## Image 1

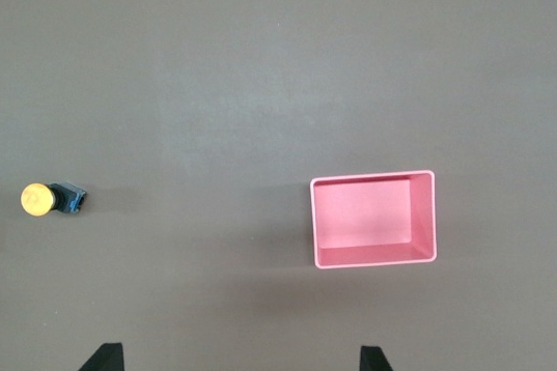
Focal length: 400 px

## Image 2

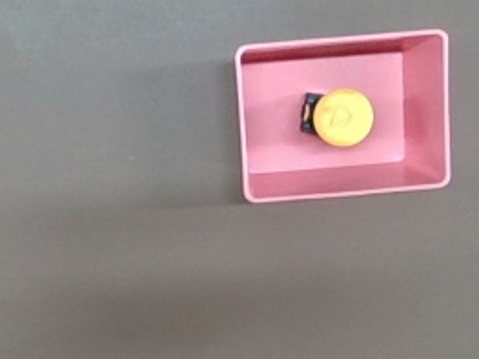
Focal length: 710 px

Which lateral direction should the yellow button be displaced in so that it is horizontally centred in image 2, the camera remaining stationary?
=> Left
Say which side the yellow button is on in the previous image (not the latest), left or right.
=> Left
